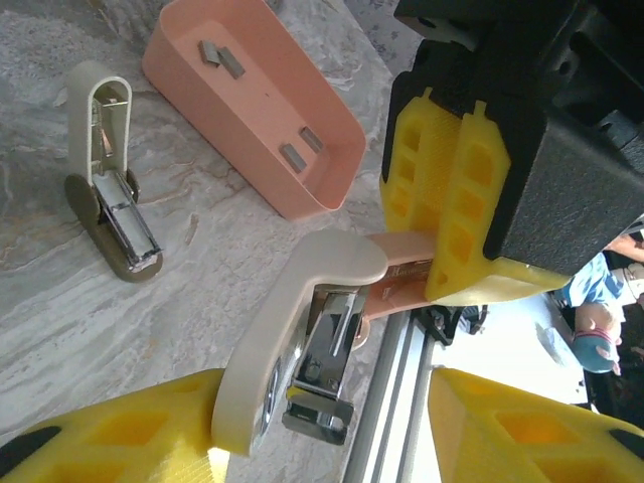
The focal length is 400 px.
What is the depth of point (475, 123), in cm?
10.1
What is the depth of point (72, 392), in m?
0.185
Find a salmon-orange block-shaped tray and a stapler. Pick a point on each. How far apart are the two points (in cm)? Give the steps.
Salmon-orange block-shaped tray: pixel (222, 59), depth ≈ 33.0 cm
Stapler: pixel (102, 188), depth ≈ 20.4 cm
Offset across the image ≈ 12.9 cm
Depth offset = 33.0 - 20.4 = 12.6 cm
Distance = sqrt(offset across the image^2 + depth offset^2) = sqrt(12.9^2 + 12.6^2) = 18.0 cm
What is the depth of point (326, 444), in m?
0.284
